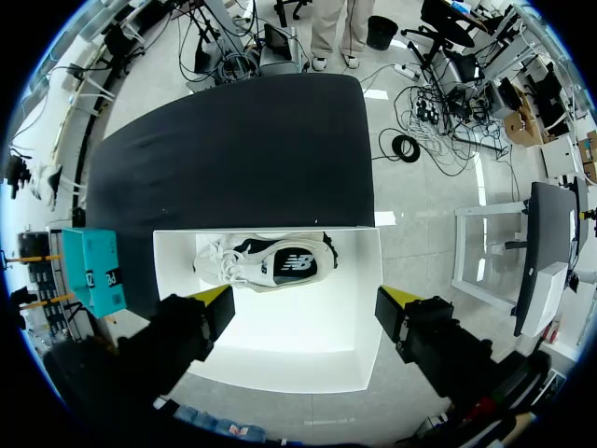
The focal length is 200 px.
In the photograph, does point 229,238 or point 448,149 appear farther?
point 448,149

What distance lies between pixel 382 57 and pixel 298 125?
5.022ft

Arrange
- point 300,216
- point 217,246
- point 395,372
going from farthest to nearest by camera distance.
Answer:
point 395,372
point 300,216
point 217,246

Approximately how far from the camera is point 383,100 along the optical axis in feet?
3.769

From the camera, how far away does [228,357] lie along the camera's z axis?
0.347 meters

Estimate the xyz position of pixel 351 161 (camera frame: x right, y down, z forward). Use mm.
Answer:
(96, -119, 395)

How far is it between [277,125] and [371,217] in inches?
11.41

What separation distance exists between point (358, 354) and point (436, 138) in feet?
4.699

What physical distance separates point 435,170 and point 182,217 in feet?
4.686

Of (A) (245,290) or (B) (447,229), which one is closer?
(A) (245,290)

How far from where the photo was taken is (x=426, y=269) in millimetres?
1105

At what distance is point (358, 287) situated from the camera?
369mm

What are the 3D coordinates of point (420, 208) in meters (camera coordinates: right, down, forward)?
(0.747, -0.059, 1.123)

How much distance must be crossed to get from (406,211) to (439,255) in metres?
0.412

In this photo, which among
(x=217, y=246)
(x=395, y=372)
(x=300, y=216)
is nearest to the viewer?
(x=217, y=246)

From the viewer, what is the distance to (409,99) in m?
1.133

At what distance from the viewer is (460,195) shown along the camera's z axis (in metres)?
1.100

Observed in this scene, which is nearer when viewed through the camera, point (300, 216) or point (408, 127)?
point (300, 216)

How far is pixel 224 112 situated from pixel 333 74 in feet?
0.974

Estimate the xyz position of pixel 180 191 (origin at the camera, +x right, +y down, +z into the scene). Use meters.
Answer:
(-0.315, -0.065, 0.421)

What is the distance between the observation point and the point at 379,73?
1.153 meters

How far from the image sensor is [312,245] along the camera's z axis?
31.1 cm

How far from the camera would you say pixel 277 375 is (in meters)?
0.299
